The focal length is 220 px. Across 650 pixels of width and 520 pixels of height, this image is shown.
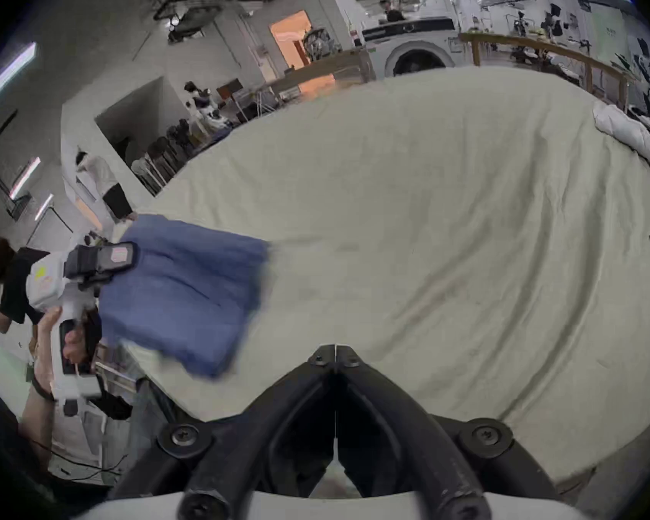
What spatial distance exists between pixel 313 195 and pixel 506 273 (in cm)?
26.1

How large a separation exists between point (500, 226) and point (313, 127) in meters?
0.51

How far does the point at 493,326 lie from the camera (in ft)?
0.42

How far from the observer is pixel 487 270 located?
0.499 feet

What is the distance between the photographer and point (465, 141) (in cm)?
24.9

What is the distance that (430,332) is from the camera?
0.15 m

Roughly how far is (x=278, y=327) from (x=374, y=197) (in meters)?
0.19

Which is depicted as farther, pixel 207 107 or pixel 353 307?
pixel 207 107

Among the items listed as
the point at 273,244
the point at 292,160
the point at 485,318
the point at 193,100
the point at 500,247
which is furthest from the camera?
the point at 193,100

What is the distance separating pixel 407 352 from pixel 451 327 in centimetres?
3.9

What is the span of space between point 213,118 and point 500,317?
4383mm

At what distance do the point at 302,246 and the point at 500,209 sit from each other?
22.6 centimetres

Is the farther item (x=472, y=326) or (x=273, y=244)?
(x=273, y=244)

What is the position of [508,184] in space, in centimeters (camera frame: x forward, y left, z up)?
(18.2, -21.1, 8.5)

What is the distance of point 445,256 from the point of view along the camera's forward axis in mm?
177

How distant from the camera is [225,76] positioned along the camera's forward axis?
3.98m

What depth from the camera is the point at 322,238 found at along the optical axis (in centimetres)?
25.2

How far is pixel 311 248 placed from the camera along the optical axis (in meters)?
0.25

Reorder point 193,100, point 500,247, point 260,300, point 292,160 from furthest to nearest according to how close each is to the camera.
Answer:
point 193,100 → point 292,160 → point 260,300 → point 500,247

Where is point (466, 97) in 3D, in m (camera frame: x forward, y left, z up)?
(0.335, -0.324, 0.372)

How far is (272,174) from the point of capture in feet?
1.34

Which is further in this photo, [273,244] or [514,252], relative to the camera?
[273,244]

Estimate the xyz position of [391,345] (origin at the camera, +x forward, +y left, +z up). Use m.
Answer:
(0.158, -0.052, -0.068)
